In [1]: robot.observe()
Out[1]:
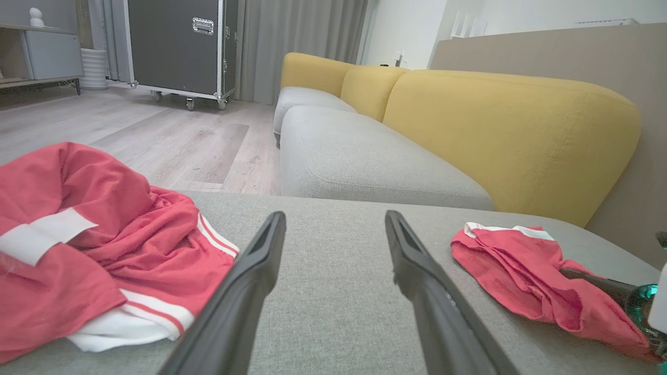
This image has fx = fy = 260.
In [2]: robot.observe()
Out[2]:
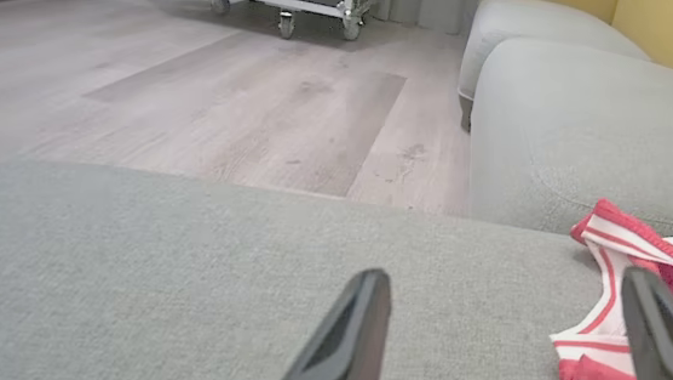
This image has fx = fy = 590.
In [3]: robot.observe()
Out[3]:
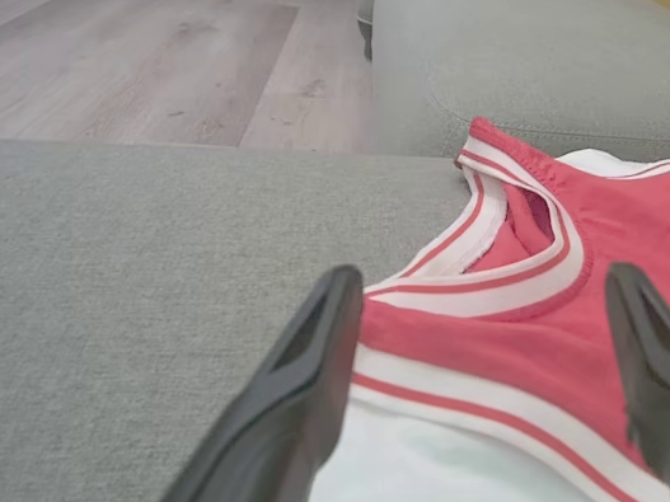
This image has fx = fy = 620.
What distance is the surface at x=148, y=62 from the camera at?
1.65 meters
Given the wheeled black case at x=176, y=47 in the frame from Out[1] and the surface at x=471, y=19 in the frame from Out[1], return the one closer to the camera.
the surface at x=471, y=19 in the frame from Out[1]
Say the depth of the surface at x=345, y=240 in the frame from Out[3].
0.30 meters
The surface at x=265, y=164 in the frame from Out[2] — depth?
1.45 meters
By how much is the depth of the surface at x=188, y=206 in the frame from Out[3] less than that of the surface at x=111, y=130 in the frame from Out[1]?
1.16 meters
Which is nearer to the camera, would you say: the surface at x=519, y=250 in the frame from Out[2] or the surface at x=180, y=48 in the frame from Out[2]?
the surface at x=519, y=250 in the frame from Out[2]
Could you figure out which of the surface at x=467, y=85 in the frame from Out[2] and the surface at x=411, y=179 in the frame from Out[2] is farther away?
the surface at x=467, y=85 in the frame from Out[2]
